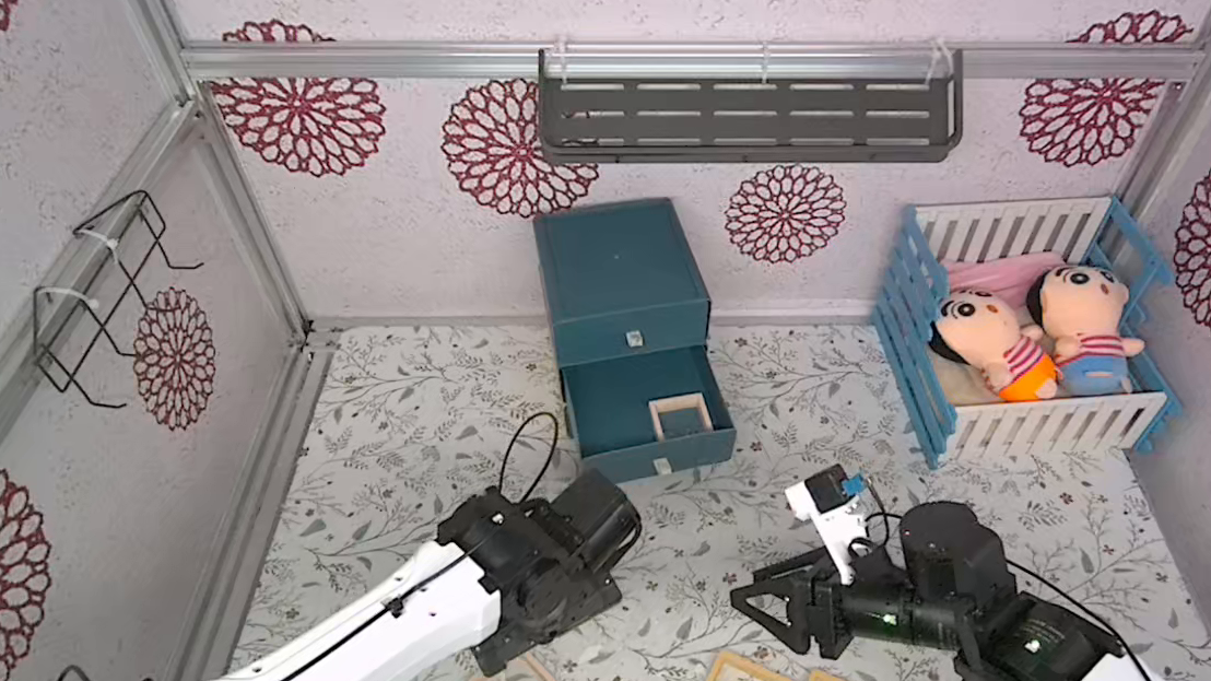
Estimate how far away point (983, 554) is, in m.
0.567
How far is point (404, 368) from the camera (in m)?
1.185
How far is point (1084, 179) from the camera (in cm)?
111.0
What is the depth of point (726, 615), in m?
0.942
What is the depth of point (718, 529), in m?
1.028
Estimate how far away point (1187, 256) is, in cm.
102.4
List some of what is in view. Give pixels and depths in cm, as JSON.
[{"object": "blue dressed plush doll", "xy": [1077, 306], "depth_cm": 104.1}, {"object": "orange dressed plush doll", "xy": [1013, 361], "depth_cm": 104.3}, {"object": "blue white toy crib", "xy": [1021, 326], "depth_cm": 108.0}]
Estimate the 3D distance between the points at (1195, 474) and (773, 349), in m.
0.560
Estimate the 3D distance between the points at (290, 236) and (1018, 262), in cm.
103.1
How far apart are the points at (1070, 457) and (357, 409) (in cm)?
97.4
